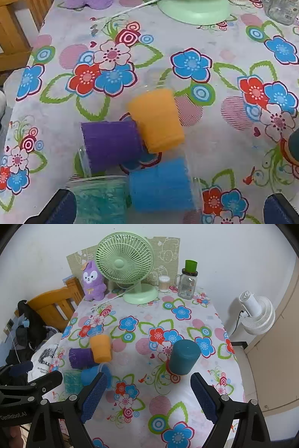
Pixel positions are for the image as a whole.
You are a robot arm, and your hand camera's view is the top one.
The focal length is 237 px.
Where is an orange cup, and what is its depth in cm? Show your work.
Pixel: (157, 120)
Endpoints: (137, 127), (178, 114)
Size in pixels = √((178 − 137)² + (127 − 114)²) = 43 px
True size ≈ 5.6 cm
Distance = focal length × true size / size in pixels = 237 × 5.6 / 43 = 30.9 cm
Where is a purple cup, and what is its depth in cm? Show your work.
Pixel: (110, 141)
Endpoints: (85, 148), (141, 138)
Size in pixels = √((141 − 85)² + (148 − 138)²) = 57 px
True size ≈ 7.0 cm
Distance = focal length × true size / size in pixels = 237 × 7.0 / 57 = 29.1 cm
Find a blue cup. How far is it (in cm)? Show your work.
Pixel: (162, 183)
Endpoints: (129, 193), (189, 182)
Size in pixels = √((189 − 129)² + (193 − 182)²) = 61 px
True size ≈ 6.9 cm
Distance = focal length × true size / size in pixels = 237 × 6.9 / 61 = 26.8 cm
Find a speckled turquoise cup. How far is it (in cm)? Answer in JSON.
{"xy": [101, 210], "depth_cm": 23.8}
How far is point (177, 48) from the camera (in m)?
0.43
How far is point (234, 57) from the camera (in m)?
0.43
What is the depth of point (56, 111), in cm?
35.6
